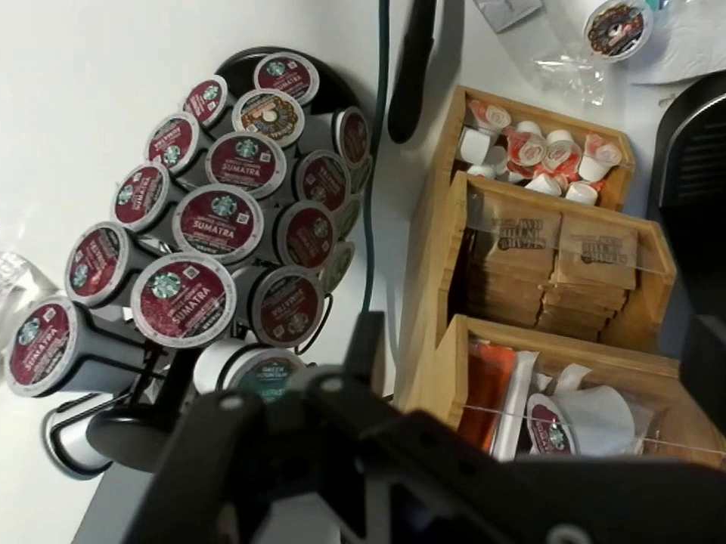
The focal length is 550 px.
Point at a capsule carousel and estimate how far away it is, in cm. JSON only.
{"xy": [220, 218], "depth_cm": 32.8}
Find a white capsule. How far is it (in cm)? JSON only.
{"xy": [591, 418], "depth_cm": 30.9}
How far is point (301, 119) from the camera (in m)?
0.41
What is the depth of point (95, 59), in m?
0.51
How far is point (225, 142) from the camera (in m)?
0.37
